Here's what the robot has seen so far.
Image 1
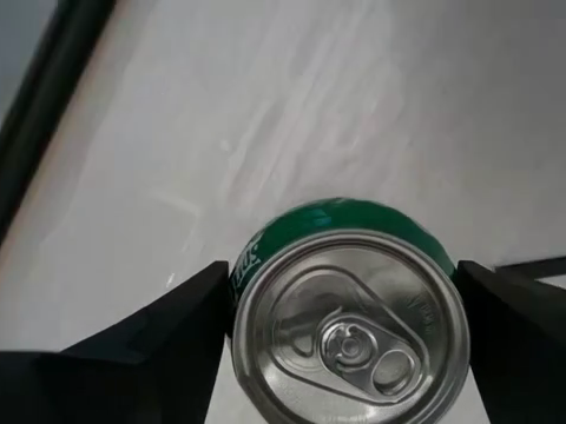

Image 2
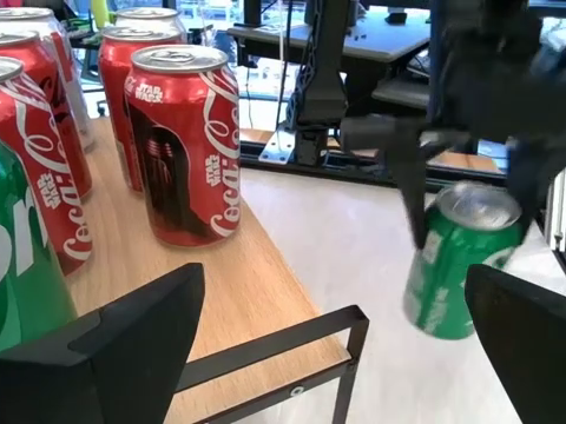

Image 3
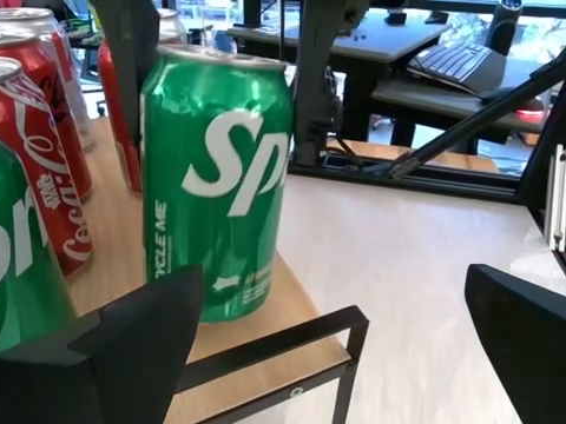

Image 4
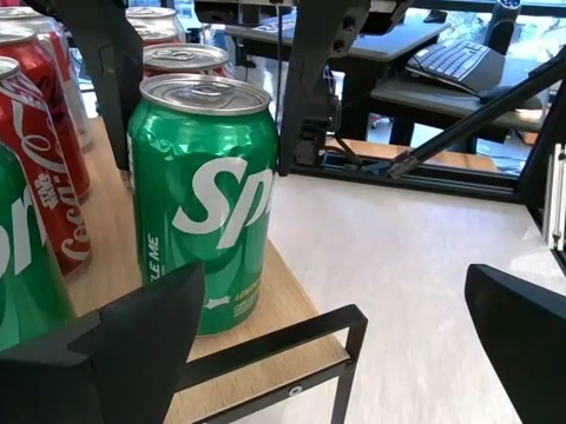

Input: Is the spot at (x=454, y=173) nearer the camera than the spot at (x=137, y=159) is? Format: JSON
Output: {"estimate": false}
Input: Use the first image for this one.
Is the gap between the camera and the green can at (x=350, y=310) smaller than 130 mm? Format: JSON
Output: {"estimate": true}
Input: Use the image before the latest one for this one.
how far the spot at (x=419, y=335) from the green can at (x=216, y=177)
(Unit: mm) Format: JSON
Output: {"estimate_mm": 325}
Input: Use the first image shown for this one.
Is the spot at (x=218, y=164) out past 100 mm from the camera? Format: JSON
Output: {"estimate": true}
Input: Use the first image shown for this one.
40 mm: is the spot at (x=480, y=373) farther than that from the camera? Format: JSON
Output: {"estimate": true}
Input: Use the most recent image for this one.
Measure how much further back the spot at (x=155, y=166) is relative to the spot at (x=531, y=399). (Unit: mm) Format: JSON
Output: {"estimate_mm": 73}
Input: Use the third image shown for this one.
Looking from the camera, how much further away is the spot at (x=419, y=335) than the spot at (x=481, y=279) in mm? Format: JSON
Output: {"estimate_mm": 299}
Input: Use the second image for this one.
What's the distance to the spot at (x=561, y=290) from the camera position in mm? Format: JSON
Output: {"estimate_mm": 453}
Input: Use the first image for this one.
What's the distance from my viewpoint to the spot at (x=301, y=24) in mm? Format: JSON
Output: {"estimate_mm": 236}
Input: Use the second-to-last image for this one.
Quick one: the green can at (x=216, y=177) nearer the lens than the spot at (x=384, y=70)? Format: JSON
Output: {"estimate": true}
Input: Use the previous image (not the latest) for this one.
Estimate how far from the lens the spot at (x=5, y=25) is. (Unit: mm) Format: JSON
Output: {"estimate_mm": 299}
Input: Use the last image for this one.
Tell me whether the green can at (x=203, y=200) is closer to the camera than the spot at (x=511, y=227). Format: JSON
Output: {"estimate": true}
